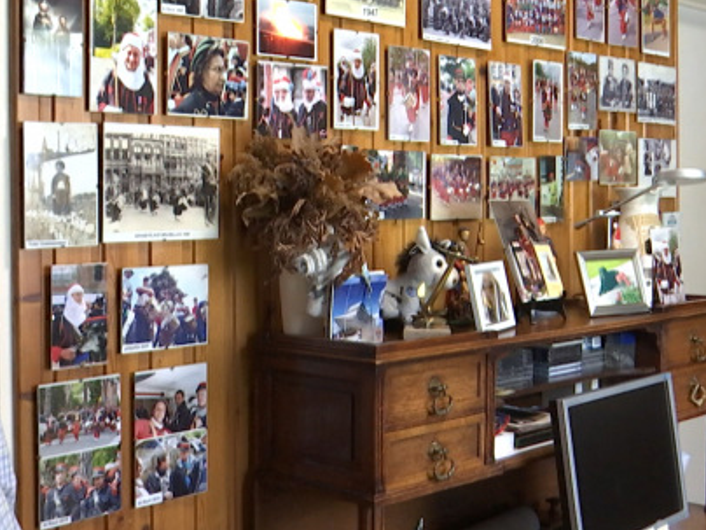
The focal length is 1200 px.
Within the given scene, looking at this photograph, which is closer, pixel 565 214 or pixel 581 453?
pixel 581 453

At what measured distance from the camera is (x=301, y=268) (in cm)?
215

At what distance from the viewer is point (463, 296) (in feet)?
8.53

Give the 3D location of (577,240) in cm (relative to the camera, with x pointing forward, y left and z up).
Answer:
(317, -59, 7)

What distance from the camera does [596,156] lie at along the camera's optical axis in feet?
10.7

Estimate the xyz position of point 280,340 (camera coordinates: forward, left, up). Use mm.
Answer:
(2244, 136, -139)

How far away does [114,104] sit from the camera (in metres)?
2.00

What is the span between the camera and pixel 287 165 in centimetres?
214

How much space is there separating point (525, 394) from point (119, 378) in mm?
977

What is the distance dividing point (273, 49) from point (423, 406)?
0.73 m

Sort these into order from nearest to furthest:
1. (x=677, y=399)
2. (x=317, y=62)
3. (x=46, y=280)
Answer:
(x=46, y=280)
(x=317, y=62)
(x=677, y=399)

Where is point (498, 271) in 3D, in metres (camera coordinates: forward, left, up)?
(2.51, -0.30, -0.01)

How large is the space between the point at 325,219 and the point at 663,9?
1.81 metres

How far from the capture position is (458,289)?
2.61 meters

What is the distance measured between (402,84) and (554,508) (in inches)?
44.6

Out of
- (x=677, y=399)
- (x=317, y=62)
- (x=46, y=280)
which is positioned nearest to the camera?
(x=46, y=280)

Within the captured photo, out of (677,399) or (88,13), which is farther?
(677,399)

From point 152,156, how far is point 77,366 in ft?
1.25

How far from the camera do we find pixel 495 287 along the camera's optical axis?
98.3 inches

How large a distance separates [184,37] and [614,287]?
1285 millimetres

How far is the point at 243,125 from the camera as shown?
225cm

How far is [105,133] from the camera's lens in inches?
78.7

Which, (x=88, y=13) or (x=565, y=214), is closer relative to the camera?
(x=88, y=13)
